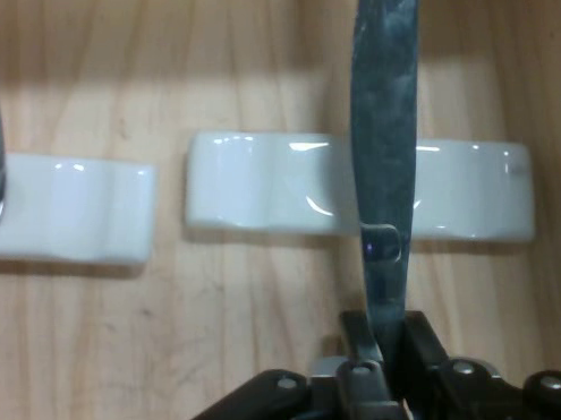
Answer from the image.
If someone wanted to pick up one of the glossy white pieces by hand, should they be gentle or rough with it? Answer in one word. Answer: Gentle
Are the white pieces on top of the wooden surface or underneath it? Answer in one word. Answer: On
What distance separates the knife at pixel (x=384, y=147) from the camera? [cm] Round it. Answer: 18 cm, roughly.
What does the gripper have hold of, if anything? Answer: A metal knife
